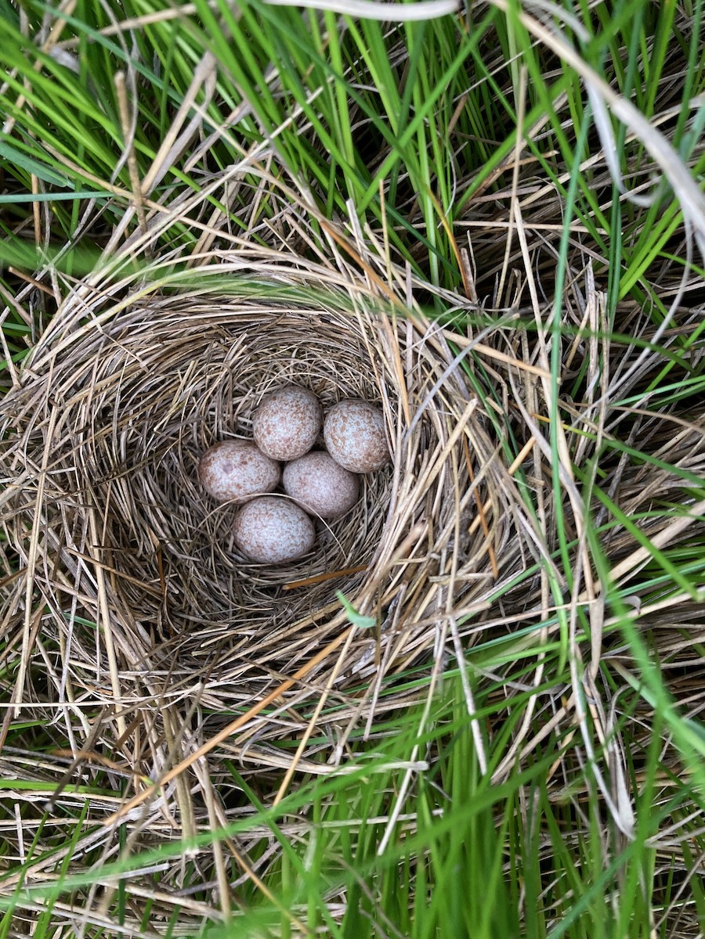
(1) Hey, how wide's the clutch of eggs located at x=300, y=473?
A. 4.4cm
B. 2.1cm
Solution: A. 4.4cm
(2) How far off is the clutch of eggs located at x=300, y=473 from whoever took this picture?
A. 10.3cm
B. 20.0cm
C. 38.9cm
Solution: B. 20.0cm
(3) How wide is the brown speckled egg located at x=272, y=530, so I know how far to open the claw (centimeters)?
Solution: 1.6cm
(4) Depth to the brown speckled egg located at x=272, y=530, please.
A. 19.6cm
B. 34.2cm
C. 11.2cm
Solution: A. 19.6cm
